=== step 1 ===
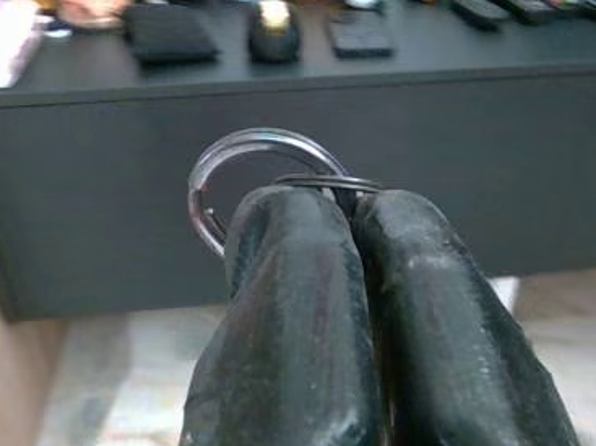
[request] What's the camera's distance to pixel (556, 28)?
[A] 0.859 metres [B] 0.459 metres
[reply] A
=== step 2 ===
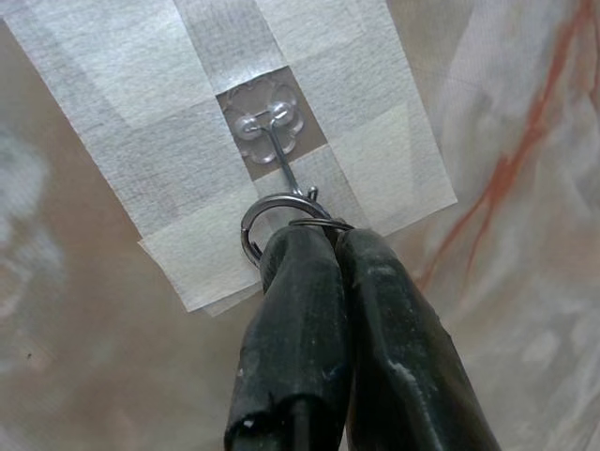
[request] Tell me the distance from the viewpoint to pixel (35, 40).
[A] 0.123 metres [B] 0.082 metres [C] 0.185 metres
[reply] B
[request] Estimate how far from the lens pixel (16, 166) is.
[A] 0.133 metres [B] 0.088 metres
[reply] B
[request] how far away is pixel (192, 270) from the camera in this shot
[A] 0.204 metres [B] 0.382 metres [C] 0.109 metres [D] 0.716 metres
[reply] C
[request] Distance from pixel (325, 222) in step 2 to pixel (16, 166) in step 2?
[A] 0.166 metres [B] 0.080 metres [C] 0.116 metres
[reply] B
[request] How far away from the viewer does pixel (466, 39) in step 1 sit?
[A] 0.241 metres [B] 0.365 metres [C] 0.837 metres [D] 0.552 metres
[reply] C
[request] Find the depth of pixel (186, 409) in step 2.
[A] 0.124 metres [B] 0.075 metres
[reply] A
